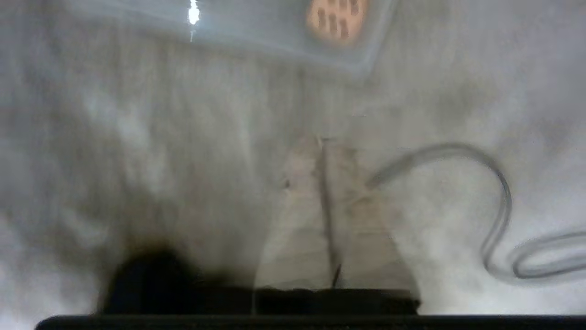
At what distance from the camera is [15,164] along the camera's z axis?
1.413ft

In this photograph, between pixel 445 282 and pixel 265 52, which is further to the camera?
pixel 445 282

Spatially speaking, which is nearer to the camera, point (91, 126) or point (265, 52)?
point (265, 52)

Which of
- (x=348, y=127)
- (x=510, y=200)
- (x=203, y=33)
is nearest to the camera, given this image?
(x=203, y=33)

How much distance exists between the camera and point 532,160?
0.411m

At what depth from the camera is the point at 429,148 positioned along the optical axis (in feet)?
1.322

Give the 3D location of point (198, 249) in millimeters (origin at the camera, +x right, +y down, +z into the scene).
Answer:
(-168, 146, 518)

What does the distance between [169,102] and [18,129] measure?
222 mm

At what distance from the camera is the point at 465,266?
543 millimetres

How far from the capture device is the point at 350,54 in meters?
0.342

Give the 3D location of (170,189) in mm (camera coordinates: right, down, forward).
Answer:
(-189, 34, 450)

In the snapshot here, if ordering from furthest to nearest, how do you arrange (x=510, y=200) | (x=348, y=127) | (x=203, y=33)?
(x=510, y=200) → (x=348, y=127) → (x=203, y=33)

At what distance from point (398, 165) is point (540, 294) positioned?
0.483 m

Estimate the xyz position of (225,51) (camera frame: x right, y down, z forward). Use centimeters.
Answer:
(-8.0, -13.5, 34.3)

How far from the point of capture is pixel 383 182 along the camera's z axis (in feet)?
1.424

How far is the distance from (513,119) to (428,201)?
0.158m

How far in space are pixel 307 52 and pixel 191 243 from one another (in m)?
0.372

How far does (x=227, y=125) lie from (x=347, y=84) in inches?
6.46

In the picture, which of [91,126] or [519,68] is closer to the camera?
[519,68]

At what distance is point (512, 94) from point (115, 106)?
506 mm

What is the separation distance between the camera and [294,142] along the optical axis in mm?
402

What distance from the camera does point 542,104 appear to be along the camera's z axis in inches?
14.47

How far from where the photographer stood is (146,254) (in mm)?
498
